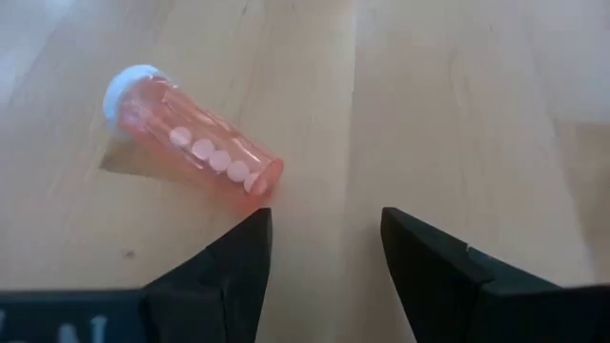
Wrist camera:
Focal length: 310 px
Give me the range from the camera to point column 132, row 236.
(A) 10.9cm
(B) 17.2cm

A

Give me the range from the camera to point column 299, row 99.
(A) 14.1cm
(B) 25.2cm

A

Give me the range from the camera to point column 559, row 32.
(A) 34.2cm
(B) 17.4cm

B

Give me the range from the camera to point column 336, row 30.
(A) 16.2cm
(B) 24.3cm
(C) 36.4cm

A

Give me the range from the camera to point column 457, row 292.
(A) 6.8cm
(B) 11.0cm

A

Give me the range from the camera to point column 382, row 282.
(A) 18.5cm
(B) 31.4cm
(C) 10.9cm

C

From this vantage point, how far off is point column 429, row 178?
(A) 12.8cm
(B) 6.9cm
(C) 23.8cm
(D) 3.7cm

A

